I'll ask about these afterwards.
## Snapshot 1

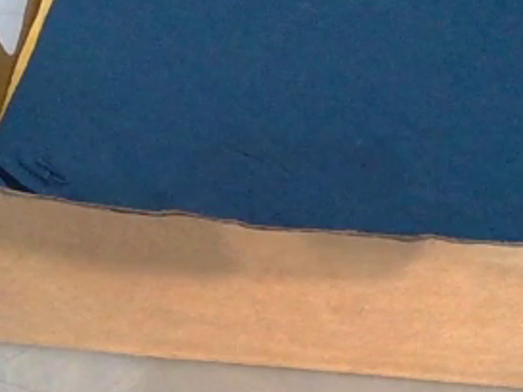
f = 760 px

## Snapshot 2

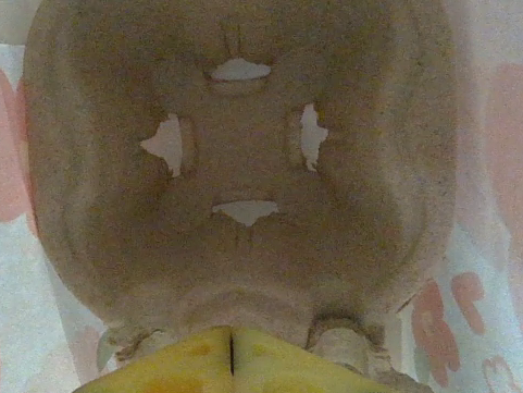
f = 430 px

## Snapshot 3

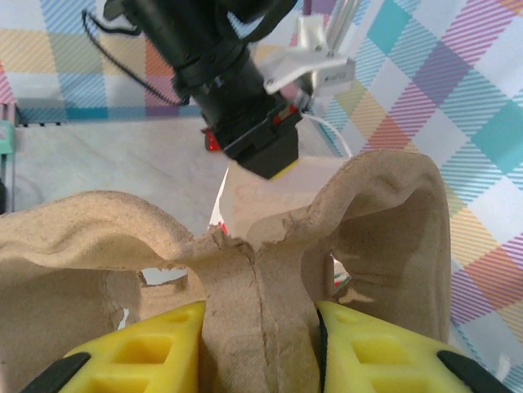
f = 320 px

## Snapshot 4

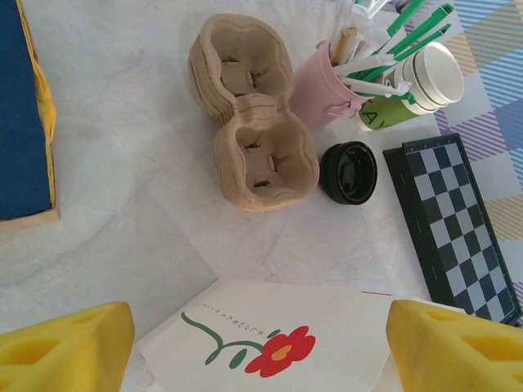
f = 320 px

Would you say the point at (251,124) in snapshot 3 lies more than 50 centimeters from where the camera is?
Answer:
No
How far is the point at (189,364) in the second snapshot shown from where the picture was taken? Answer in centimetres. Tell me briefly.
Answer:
Approximately 7.4 centimeters.
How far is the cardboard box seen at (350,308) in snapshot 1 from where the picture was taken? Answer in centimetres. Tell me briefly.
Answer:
14.0 centimeters, roughly.
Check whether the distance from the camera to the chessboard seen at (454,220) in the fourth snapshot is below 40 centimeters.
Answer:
No
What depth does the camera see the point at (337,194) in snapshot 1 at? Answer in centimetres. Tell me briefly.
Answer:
Looks like 15.1 centimeters.
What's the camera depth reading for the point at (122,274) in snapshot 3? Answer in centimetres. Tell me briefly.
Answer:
Maybe 11.8 centimeters.
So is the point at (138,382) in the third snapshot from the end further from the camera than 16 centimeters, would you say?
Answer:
No
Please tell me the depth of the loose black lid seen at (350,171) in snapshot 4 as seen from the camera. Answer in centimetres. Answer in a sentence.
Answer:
That's 47.1 centimeters.
